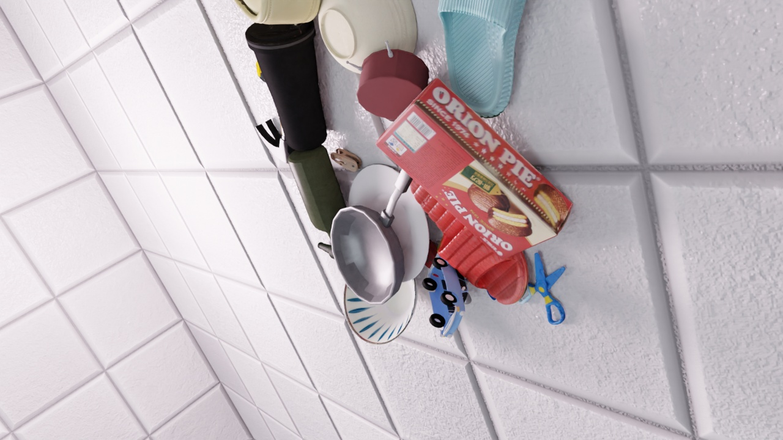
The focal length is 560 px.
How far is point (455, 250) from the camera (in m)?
0.899
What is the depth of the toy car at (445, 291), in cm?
84.0
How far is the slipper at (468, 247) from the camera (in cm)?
82.4
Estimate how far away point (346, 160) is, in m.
0.972
